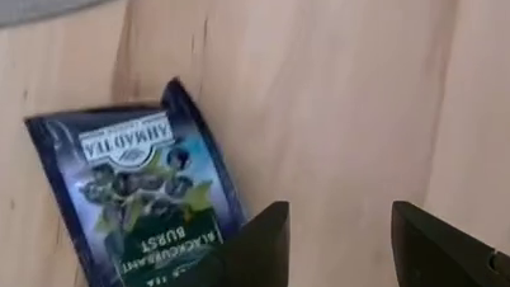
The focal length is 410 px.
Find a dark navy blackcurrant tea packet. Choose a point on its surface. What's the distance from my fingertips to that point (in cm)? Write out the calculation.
Where the fingertips would meet: pixel (343, 222), depth ≈ 11.0 cm
Dark navy blackcurrant tea packet: pixel (131, 158), depth ≈ 15.3 cm
Forward = object depth - fingertip depth = 15.3 - 11.0 = 4.3 cm
Right of the fingertips ≈ -7.5 cm
Down from the fingertips ≈ -1.6 cm
Total distance = √(forward² + right² + down²) = √(4.3² + (-7.5)² + (-1.6)²) = 8.8 cm
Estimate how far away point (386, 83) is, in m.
0.182
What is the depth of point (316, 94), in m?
0.176
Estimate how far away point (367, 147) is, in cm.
18.1
